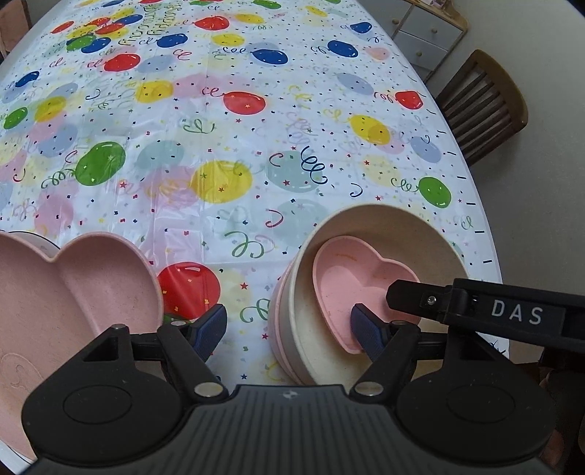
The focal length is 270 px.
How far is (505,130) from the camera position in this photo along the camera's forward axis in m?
0.57

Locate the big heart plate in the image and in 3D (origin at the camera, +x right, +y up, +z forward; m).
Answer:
[66, 292], at (-0.129, -0.029, 0.118)

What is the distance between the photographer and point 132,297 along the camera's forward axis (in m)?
0.12

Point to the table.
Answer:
(256,128)

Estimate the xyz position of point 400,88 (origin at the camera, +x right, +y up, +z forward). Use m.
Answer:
(0.161, 0.226, 0.328)

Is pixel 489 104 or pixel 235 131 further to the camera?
pixel 489 104

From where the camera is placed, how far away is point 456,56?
776mm

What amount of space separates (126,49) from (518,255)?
1137 millimetres

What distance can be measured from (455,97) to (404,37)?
31.0 cm

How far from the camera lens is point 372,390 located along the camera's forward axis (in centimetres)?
5.8

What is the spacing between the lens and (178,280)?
181mm

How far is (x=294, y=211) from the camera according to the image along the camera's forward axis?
0.22m

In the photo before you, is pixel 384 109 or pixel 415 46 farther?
pixel 415 46

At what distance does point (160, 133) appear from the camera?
0.21 metres

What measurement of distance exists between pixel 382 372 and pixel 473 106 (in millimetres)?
1123

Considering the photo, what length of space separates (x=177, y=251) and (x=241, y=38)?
298 millimetres

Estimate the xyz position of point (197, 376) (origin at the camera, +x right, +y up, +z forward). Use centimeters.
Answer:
(-2.4, -3.5, 6.3)

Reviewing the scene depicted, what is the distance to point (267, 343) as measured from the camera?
183mm
